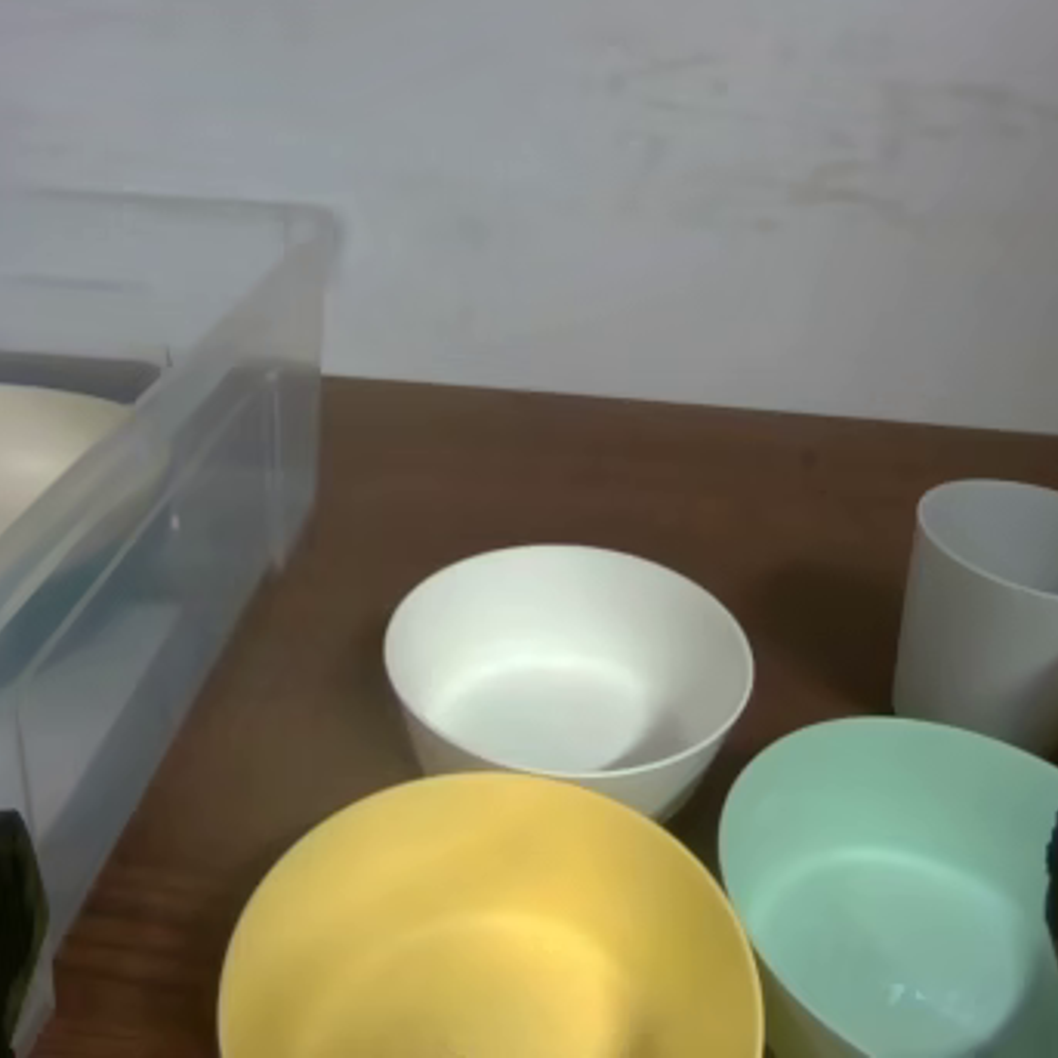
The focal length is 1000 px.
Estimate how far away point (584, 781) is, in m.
0.271
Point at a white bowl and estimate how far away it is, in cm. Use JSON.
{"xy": [569, 658], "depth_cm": 38.0}
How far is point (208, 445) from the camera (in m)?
0.307
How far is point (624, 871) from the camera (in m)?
0.263
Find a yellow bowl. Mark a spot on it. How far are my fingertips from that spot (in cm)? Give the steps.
Where the fingertips would meet: pixel (519, 866), depth ≈ 9.5 cm
Yellow bowl: pixel (485, 920), depth ≈ 27.9 cm
Ahead = object depth − fingertip depth = 27.9 − 9.5 = 18.4 cm
Right of the fingertips ≈ -1.0 cm
Down from the fingertips ≈ 8.3 cm
Total distance = √(ahead² + right² + down²) = √(18.4² + (-1.0)² + 8.3²) = 20.2 cm
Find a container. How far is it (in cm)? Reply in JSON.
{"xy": [121, 297], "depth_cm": 46.1}
